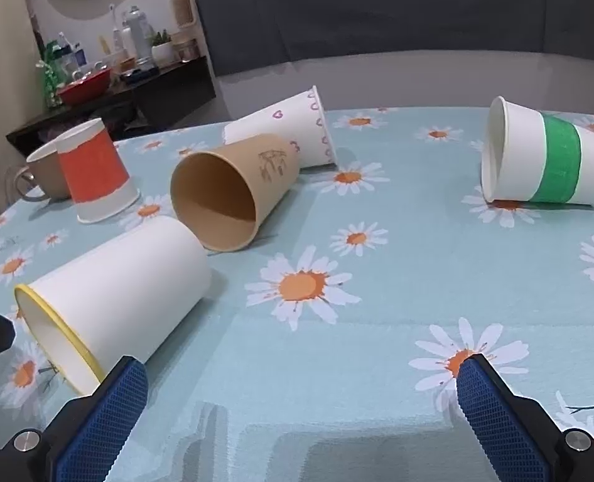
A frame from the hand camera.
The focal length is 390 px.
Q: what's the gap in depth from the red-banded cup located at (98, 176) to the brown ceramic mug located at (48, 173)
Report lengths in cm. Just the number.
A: 6.0
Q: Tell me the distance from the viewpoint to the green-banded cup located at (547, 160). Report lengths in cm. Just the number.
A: 20.8
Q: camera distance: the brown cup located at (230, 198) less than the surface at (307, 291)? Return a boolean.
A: false
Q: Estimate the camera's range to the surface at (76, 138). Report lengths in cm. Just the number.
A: 31.2
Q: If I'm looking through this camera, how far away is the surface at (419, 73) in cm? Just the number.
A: 88.9
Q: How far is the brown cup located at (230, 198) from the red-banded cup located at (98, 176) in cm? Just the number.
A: 14.6
